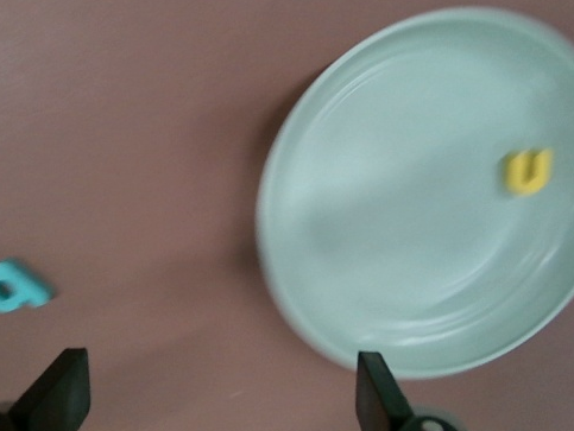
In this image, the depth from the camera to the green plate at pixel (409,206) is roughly 26.4 cm.
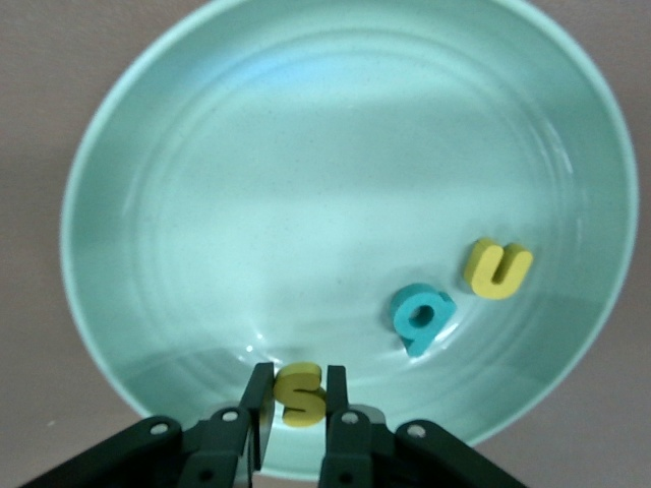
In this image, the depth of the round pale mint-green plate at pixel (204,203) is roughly 14.1 cm.
